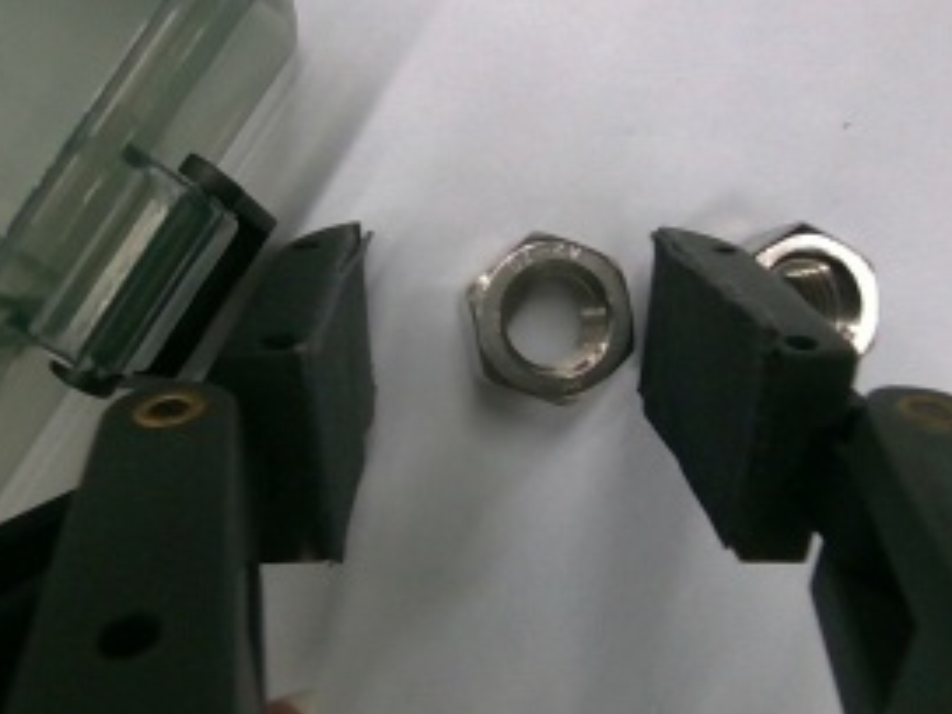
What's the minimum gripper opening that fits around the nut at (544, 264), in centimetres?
2.2
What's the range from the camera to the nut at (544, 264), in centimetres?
9.8
